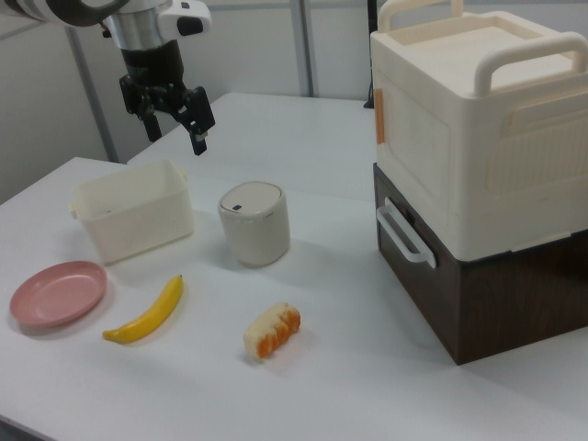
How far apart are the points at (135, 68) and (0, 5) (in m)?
0.17
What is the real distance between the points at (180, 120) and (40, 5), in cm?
23.5
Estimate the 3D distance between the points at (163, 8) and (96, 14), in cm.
10.3
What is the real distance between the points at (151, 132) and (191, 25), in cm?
20.3
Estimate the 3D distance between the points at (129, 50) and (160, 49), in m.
0.04
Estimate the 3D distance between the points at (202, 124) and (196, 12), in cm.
14.6
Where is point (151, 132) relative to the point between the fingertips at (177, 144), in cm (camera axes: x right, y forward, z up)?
-4.2, 0.5, 1.9
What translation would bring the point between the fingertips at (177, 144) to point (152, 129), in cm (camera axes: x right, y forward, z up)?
-4.1, 0.5, 2.5
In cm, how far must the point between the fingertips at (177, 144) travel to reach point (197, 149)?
5.2
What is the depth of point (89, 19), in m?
0.62
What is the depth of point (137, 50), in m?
0.72
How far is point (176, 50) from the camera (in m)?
0.75
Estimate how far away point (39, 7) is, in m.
0.61
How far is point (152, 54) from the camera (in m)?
0.72
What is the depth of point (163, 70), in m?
0.74
